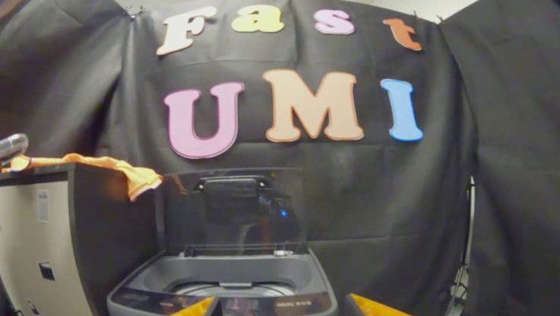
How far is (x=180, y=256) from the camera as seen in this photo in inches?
20.32

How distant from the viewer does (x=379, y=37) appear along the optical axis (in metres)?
0.909

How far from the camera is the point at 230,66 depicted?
85.0cm

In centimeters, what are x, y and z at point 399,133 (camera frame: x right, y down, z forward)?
(42.3, -11.4, 82.2)

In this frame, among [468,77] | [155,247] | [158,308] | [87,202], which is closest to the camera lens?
[158,308]

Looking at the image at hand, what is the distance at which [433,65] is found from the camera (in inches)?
35.56

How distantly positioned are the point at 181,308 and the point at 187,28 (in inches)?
44.87

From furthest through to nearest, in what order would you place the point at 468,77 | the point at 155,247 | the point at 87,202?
the point at 468,77 > the point at 155,247 > the point at 87,202

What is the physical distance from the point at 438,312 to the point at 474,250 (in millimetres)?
362

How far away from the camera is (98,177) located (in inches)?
13.43

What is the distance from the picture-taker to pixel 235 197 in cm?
55.0

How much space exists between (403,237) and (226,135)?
73.0 cm

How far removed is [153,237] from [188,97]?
56.4cm

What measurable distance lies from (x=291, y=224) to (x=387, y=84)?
69.8 cm

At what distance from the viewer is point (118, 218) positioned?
15.54 inches

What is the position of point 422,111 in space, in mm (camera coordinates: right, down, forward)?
(545, -230, 848)

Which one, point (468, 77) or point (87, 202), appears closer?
point (87, 202)

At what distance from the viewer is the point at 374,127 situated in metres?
0.821

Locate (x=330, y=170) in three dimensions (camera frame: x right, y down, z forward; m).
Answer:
(0.161, 0.042, 0.790)

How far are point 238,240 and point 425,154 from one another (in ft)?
2.401

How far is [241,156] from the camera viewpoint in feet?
2.635

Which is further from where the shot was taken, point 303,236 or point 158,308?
point 303,236

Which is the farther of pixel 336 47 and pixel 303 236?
pixel 336 47
